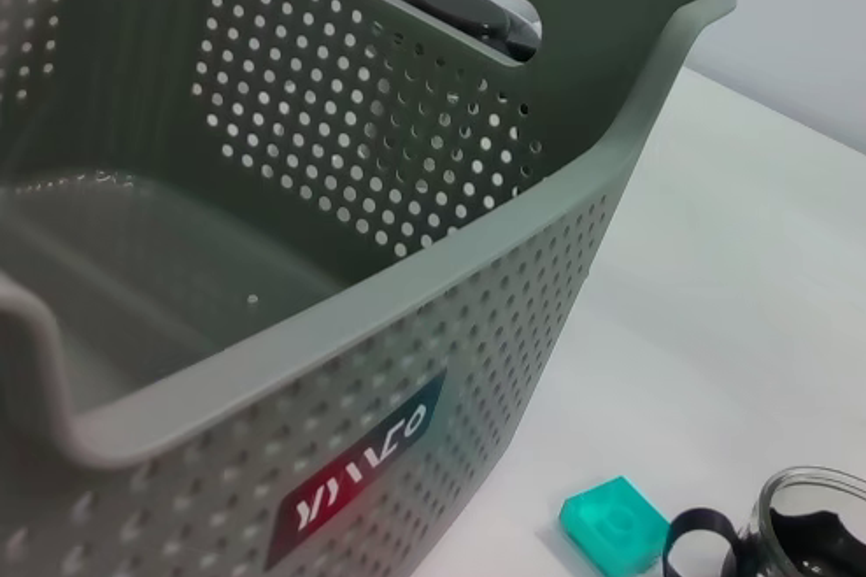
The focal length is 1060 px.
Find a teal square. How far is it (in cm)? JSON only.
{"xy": [609, 521], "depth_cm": 38.2}
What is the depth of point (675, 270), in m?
0.589
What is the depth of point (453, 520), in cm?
35.7
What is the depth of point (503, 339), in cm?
29.2
